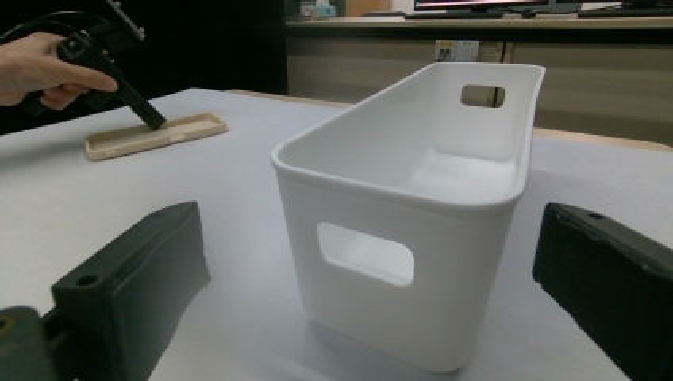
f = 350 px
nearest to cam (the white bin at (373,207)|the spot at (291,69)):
the white bin at (373,207)
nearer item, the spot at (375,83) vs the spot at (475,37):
the spot at (475,37)
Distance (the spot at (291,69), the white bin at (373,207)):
187.4 centimeters
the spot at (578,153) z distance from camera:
37.1 centimeters
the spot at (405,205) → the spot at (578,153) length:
35.5 centimeters
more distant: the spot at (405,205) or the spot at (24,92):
the spot at (24,92)
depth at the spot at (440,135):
37.1 centimeters
